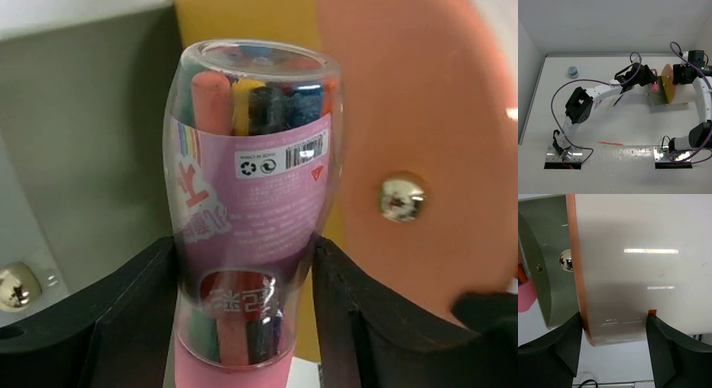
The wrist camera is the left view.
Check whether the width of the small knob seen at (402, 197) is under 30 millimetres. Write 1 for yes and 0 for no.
1

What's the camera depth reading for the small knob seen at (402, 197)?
Roughly 191 millimetres.

